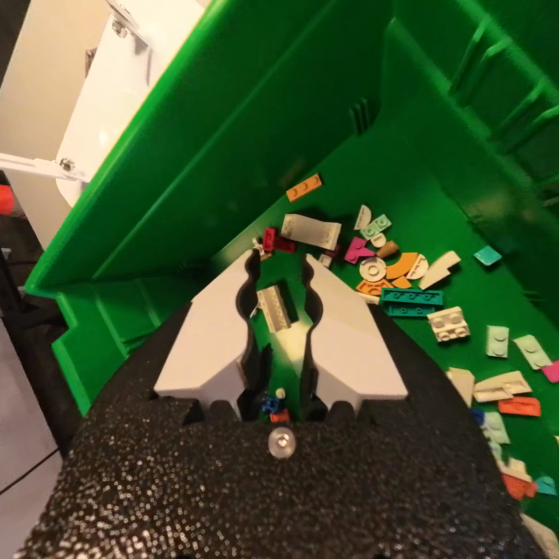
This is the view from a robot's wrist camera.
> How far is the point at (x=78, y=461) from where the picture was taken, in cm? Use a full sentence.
From the viewpoint of this photo, the point at (x=78, y=461) is 5 centimetres away.
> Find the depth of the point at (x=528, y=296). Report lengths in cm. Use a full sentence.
The camera is separated from the point at (x=528, y=296) by 12 centimetres.
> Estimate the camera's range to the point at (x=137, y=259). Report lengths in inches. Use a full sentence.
The camera is separated from the point at (x=137, y=259) by 6 inches.
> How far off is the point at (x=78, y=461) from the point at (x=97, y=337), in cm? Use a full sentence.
A string stretched from the point at (x=97, y=337) to the point at (x=78, y=461) would measure 10 centimetres.
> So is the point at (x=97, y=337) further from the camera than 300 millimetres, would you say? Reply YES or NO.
NO
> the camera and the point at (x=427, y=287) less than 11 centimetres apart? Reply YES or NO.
NO
